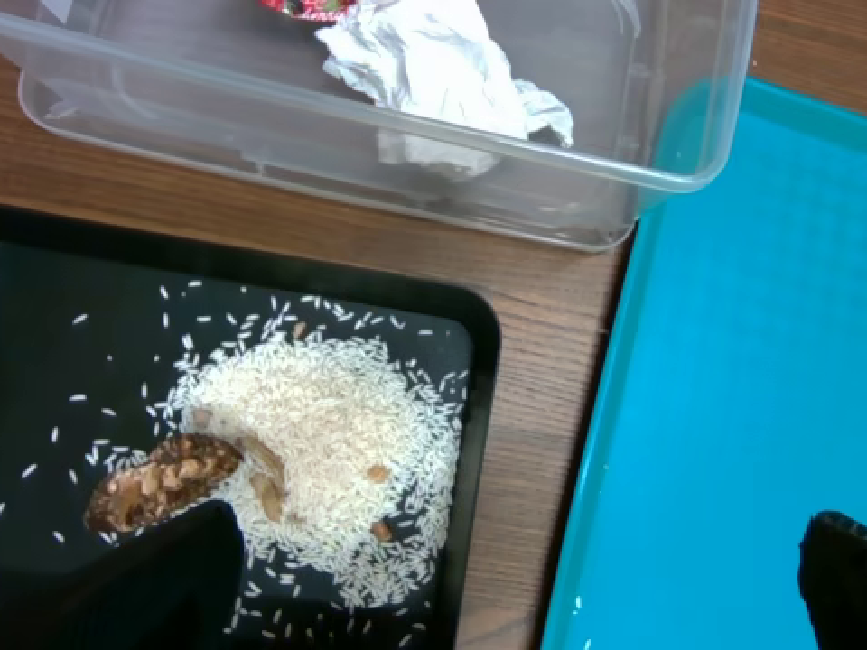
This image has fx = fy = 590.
[request] What lateral correction lines the TCP up with the black tray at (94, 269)?
[reply] 0.210 m left
[request] Teleop check — nudging the hand 0.32 m forward, would it still be short of the black tray?
[reply] no
